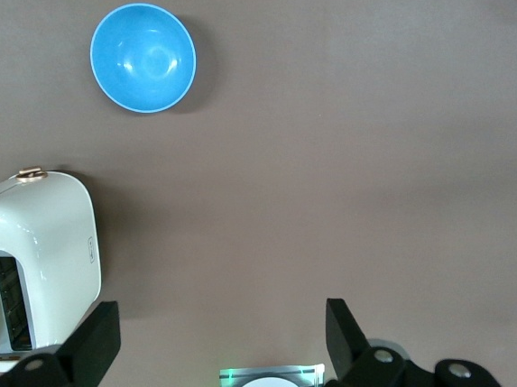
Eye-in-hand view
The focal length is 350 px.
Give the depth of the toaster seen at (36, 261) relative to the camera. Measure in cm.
39.9 cm

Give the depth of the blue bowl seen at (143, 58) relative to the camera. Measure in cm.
49.2 cm

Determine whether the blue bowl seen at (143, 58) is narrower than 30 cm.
yes

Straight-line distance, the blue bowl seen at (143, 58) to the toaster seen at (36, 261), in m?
0.296 m

